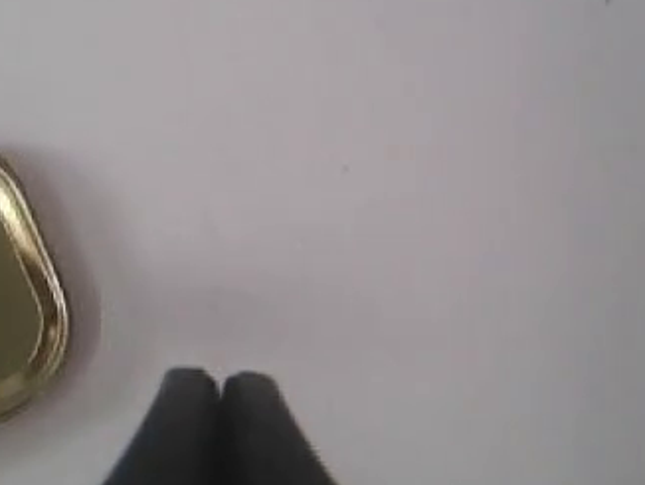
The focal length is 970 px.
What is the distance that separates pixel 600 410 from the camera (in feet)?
0.963

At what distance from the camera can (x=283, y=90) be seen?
0.302 m

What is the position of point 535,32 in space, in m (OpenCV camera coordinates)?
(0.067, -0.066, 0.316)

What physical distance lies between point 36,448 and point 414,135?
146mm

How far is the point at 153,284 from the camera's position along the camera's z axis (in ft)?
0.938

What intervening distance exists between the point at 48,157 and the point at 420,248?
0.116 meters

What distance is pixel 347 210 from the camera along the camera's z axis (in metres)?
0.297

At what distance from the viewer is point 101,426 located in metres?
0.277

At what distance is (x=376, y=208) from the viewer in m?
0.298

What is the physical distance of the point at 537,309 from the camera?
0.297 metres

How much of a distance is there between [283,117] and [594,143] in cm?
9.6

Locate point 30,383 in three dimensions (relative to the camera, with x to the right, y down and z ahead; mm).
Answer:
(-84, 40, 274)

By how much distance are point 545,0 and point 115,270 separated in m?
0.160

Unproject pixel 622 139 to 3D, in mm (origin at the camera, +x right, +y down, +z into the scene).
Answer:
(91, -32, 311)

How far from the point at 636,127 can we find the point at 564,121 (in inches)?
0.86

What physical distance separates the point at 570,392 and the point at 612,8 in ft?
0.401

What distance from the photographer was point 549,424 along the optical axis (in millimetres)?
291

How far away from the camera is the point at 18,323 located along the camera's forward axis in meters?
0.278
